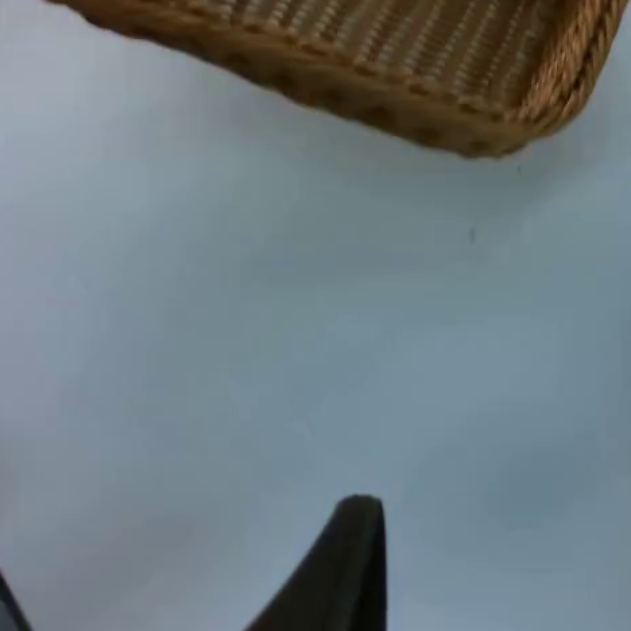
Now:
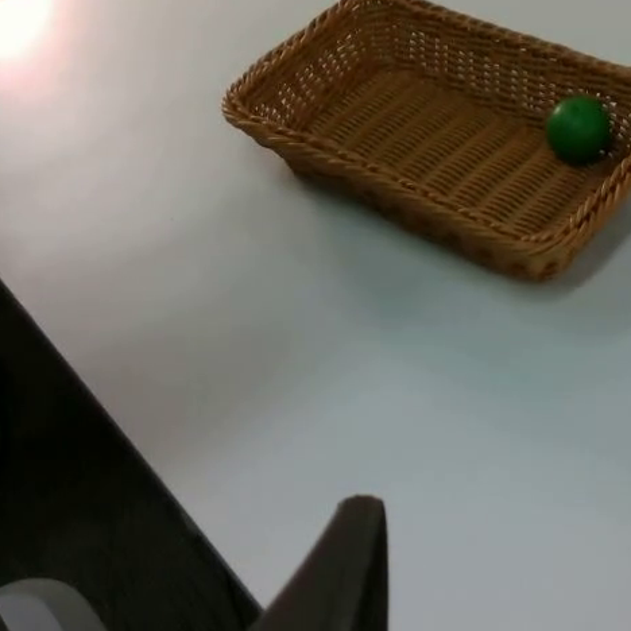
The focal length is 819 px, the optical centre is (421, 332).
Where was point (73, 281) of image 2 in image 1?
out of view
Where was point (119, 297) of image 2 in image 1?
[21, 402]
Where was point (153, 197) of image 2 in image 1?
[69, 247]
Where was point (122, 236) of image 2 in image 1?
[29, 305]
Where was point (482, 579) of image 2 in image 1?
out of view
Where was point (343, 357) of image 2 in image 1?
[275, 528]
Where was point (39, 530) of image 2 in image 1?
out of view
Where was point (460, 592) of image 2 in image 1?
out of view
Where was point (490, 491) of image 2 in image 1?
out of view
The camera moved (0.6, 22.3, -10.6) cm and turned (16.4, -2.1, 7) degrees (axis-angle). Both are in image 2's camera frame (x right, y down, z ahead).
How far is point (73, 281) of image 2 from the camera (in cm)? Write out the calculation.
Same point in image 1: out of view, so can't triangulate
Depth by eye: about 56.6 cm
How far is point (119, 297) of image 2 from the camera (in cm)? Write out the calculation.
Same point in image 1: (21, 402)
Lens distortion: small
Without the rotation = (21, 402) rotated by (-16.4, 2.1, -7) degrees = (55, 698)
Disparity in y = 698 - 297 = 401 px
Pixels from centre = 698 - 332 = 366 px
Depth = (focal length * move down - pixels from centre * move ahead) / disparity = (819 * 22.3 - 366 * (-10.6)) / 401 = (18263.7 - (-3879.6)) / 401 = 22143.3 / 401 = 55.2 cm
